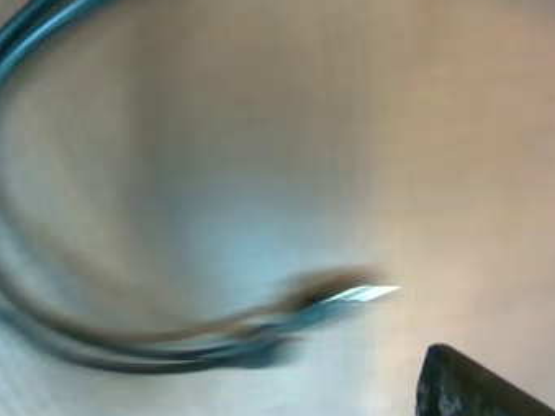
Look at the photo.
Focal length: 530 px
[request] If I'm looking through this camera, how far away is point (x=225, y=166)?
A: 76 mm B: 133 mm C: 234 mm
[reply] B
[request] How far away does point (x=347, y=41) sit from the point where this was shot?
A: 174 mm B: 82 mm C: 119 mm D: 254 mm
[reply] C
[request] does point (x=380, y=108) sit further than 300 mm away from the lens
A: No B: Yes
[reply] A
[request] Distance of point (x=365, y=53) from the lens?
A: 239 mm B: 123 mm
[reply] B
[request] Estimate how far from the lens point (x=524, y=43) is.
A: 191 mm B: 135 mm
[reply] B
